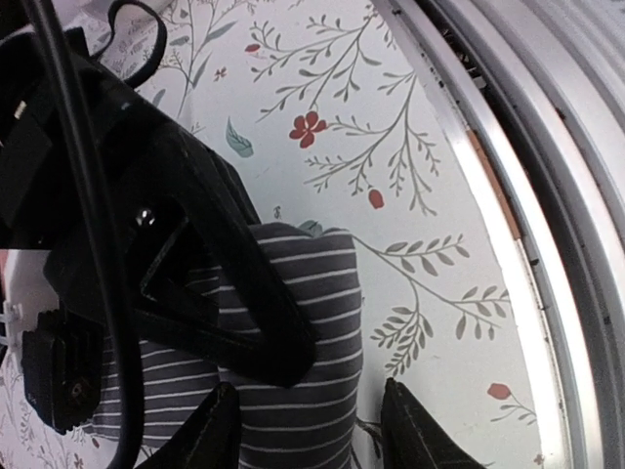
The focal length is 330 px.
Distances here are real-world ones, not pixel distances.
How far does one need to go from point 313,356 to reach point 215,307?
40 mm

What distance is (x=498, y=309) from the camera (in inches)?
4.05

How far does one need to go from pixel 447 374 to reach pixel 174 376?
102 millimetres

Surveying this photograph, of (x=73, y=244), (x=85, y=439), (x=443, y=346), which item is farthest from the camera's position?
(x=85, y=439)

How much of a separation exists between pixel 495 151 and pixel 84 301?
0.17 m

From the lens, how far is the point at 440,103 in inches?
5.37

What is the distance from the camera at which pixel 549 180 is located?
12.2cm

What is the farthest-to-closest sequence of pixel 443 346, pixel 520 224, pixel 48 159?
1. pixel 520 224
2. pixel 443 346
3. pixel 48 159

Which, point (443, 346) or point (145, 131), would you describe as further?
point (443, 346)

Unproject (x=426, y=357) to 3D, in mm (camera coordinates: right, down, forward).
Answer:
(41, 45, 108)

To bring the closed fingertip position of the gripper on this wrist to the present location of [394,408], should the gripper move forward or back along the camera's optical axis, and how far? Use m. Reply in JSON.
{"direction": "back", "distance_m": 0.018}

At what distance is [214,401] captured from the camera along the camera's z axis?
3.09 inches

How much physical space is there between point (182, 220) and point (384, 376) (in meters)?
0.09

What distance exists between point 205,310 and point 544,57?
18.4 centimetres

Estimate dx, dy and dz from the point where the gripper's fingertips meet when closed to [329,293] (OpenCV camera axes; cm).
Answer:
(0.5, -3.4, 0.0)

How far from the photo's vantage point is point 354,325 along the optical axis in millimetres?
97

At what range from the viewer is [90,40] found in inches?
12.33

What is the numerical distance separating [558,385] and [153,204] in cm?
16.1

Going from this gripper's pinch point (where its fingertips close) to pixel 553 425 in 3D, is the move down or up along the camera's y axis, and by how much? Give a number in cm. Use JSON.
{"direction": "down", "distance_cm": 2.0}

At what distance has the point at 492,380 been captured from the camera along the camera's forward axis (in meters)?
0.10

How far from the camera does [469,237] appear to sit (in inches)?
4.46

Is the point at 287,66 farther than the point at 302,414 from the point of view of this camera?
Yes

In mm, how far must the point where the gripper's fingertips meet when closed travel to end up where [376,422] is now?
34

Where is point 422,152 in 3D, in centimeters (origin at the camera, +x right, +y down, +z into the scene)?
(4.6, -3.1, 12.8)

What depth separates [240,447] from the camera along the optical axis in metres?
0.08

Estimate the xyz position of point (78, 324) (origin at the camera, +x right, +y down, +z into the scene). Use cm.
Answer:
(-10.0, 4.1, 11.6)
